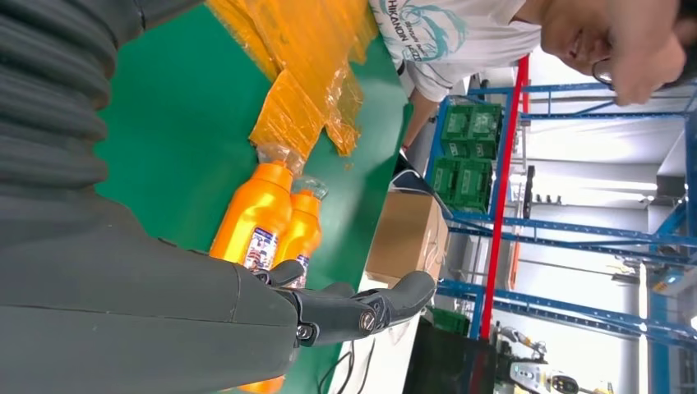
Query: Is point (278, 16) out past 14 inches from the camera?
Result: Yes
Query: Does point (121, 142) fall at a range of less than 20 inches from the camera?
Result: Yes
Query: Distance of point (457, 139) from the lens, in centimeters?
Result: Somewhere near 282.3 centimeters.
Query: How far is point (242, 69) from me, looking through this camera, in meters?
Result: 0.448 meters or so.
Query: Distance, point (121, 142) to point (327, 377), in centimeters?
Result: Around 57.8 centimeters, point to point.
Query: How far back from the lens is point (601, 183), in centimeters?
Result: That's 513.7 centimeters.
